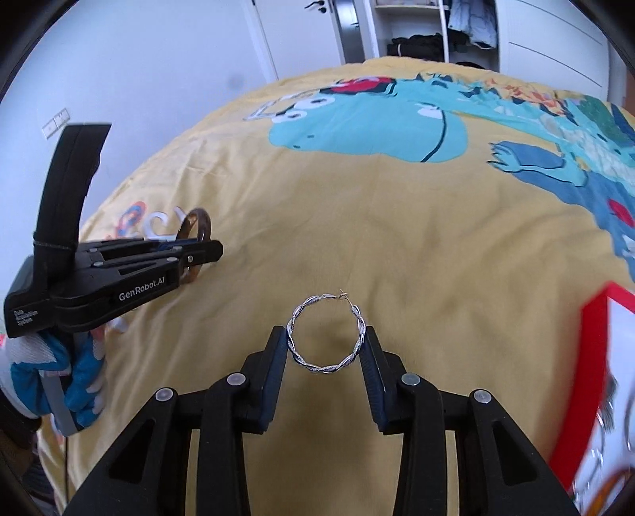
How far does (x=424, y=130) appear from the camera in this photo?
278 mm

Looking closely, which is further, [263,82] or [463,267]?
[263,82]

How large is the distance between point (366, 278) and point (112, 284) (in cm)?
15.3

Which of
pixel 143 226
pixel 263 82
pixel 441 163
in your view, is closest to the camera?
pixel 441 163

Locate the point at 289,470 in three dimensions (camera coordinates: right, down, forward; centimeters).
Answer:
(-2.0, 11.5, 10.5)

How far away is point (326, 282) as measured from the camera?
17.3cm

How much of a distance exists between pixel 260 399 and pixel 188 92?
6.163ft

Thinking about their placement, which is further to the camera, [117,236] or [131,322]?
[117,236]

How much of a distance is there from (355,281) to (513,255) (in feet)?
0.421

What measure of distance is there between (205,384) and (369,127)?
357mm

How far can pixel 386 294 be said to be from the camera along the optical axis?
157mm

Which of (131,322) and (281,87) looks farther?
(281,87)

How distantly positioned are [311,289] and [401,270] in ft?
0.212

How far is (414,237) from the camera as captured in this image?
0.176 m

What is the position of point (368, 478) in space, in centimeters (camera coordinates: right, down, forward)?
(2.4, 11.1, 9.5)

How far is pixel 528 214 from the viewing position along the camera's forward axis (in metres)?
0.162

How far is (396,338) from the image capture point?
139mm

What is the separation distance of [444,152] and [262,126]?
0.331 metres

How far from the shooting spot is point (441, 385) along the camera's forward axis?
0.382ft

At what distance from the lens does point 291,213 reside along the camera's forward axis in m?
0.221

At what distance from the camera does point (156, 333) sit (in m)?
0.178

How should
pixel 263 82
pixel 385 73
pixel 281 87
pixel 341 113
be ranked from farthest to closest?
pixel 263 82 > pixel 281 87 > pixel 385 73 > pixel 341 113

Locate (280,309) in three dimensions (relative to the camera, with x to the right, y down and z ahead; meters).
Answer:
(-0.030, 0.027, 0.169)
